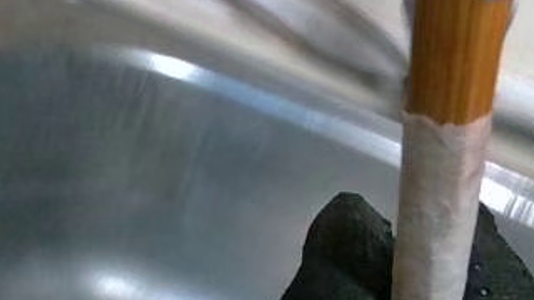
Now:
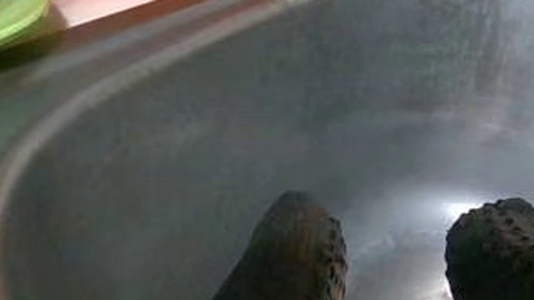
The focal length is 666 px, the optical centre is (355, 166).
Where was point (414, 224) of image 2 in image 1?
[54, 295]
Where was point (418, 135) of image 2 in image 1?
[62, 205]
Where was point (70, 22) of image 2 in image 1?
out of view
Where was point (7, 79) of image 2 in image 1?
out of view
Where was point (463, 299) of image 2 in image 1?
on the gripper
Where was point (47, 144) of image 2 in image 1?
out of view
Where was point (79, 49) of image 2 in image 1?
out of view
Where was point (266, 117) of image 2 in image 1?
out of view
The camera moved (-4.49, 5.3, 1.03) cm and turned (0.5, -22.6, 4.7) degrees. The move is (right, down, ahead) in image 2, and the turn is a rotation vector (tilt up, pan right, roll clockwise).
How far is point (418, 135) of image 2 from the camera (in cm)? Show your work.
Match in image 1: (62, 205)
Lens distortion: small
Without the rotation = (62, 205) rotated by (-0.5, 22.6, -4.7) degrees = (345, 219)
Parallax in y = 219 - 135 = 84 px
Pixels from centre = 219 - 166 = 53 px
Depth = (focal length * move down - pixels from centre * move ahead) / parallax = (666 * 5.3 - 53 * 1.03) / 84 = (3529.8 - 54.59) / 84 = 3475.21 / 84 = 41.4 cm
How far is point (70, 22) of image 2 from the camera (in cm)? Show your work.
Match in image 1: out of view, so can't triangulate
Depth by eye: about 25.0 cm
